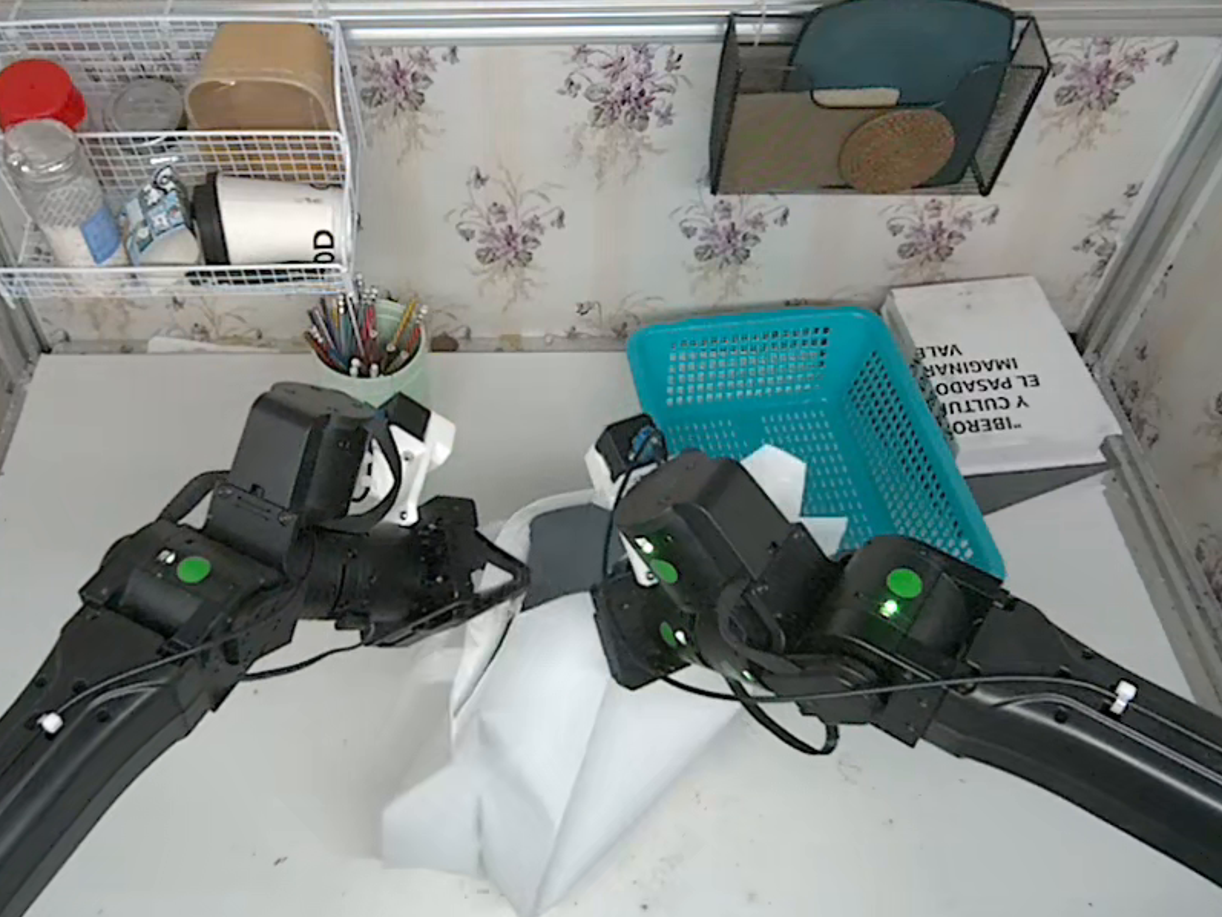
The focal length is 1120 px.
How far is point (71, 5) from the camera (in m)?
0.975
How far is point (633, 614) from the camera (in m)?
0.637
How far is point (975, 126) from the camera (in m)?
0.983
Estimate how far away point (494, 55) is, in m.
1.029
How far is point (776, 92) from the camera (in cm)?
96.0
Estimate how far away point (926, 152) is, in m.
0.991
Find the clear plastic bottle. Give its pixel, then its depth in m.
(57, 198), 0.933 m
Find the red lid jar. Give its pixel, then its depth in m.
(26, 89), 0.940 m
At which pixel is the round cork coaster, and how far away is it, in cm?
(882, 151), 99.3 cm
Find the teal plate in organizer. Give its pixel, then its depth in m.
(914, 52), 0.945 m
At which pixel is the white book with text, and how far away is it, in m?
(1011, 384), 1.087 m
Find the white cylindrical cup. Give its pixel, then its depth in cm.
(235, 221), 93.8 cm
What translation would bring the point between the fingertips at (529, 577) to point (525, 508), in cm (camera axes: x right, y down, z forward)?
-0.3, -4.4, 1.6
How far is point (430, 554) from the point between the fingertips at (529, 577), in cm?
10.1
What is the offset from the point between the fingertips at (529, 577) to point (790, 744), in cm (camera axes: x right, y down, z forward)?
13.7, 7.2, -13.5
